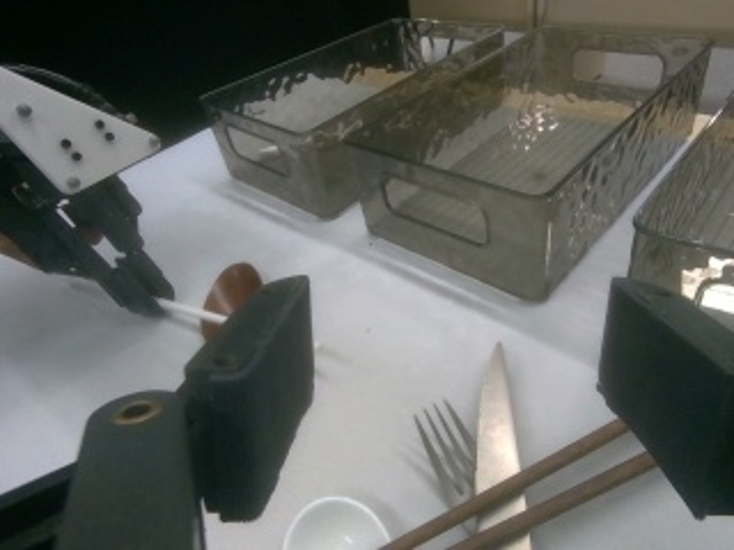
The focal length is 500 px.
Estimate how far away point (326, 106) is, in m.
0.541
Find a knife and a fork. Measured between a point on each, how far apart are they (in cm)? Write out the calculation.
Knife: at (498, 464), depth ≈ 21.5 cm
Fork: at (455, 461), depth ≈ 22.9 cm
Offset across the image ≈ 1.8 cm
Depth offset = 22.9 − 21.5 = 1.4 cm
Distance = √(offset across the image² + depth offset²) = √(1.8² + 1.4²) = 2.3 cm
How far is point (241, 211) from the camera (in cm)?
43.2
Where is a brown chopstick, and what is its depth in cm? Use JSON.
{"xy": [604, 436], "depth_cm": 21.5}
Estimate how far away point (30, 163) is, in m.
0.252
